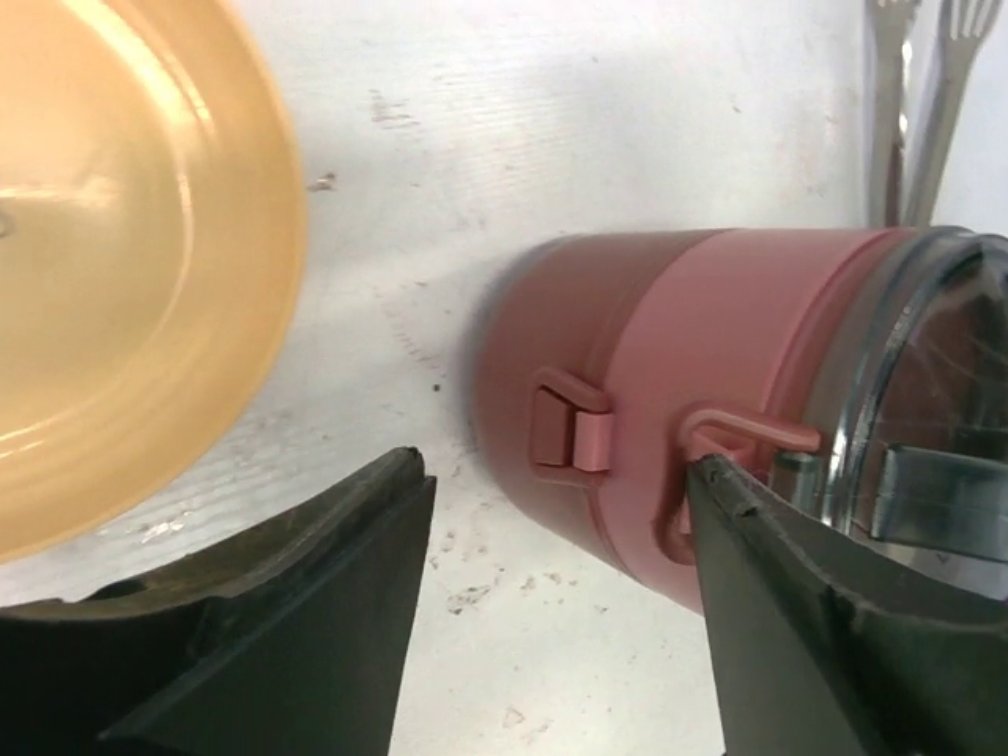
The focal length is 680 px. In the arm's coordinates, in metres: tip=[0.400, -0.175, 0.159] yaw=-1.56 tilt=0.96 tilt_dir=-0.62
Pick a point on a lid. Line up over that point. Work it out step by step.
Lid: at (941, 476)
Going straight down, the gripper lands at: (326, 379)
Error right in the picture ≈ 0.079 m
Error up in the picture ≈ -0.007 m
Picture right, in the arm's axes = (cos(yaw), sin(yaw)) = (cos(-1.56), sin(-1.56)) = (0.011, -1.000)
Picture up, in the arm's axes = (-sin(yaw), cos(yaw)) = (1.000, 0.011)
Move = error right × picture right + error up × picture up = 0.079 × (0.011, -1.000) + (-0.007) × (1.000, 0.011) = (-0.006, -0.079) m
Target = tip + move = (0.400, -0.175) + (-0.006, -0.079) = (0.394, -0.254) m
Length of the move = √((-0.006)² + (-0.079)²) = 0.079 m
Lined up before the move (within 0.02 m)? 0.079 ≥ 0.02, so no
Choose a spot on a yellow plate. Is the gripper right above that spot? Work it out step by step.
Yellow plate: at (111, 181)
Going straight down, the gripper lands at: (326, 379)
Error right in the picture ≈ -0.064 m
Error up in the picture ≈ 0.069 m
Picture right, in the arm's axes = (cos(yaw), sin(yaw)) = (cos(-1.56), sin(-1.56)) = (0.011, -1.000)
Picture up, in the arm's axes = (-sin(yaw), cos(yaw)) = (1.000, 0.011)
Move = error right × picture right + error up × picture up = -0.064 × (0.011, -1.000) + 0.069 × (1.000, 0.011) = (0.068, 0.065) m
Target = tip + move = (0.400, -0.175) + (0.068, 0.065) = (0.468, -0.110) m
Length of the move = √(0.068² + 0.065²) = 0.094 m
Lined up (within 0.02 m)? 0.094 ≥ 0.02, so no
